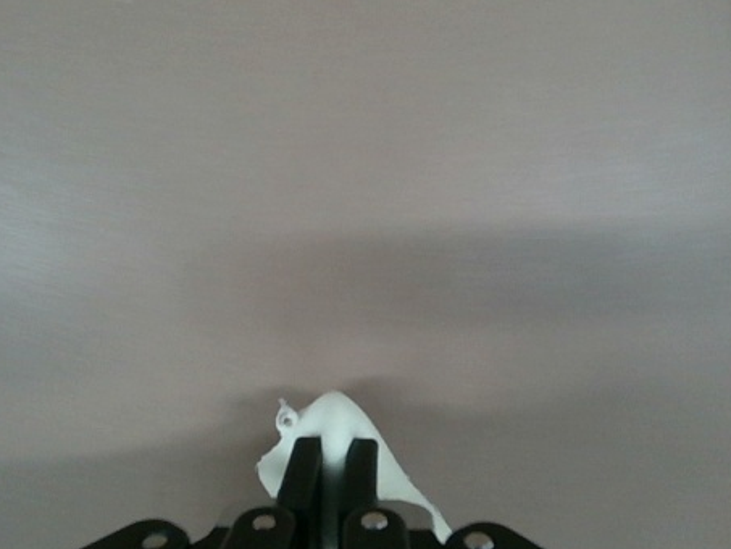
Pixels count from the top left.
Between the bun @ (334,425) and point (657,81), the more distant from the lens is point (657,81).
Between point (136,541) and point (697,352), the more distant from the lens is point (697,352).
The camera is separated from point (499,396) by 201 millimetres.
From the viewpoint of this photo, point (99,359) is 183 millimetres away.
The direct distance between point (136,541) and the bun @ (334,425) works out to 67 millimetres.
Point (388,272) lies at roughly 196 millimetres from the camera.
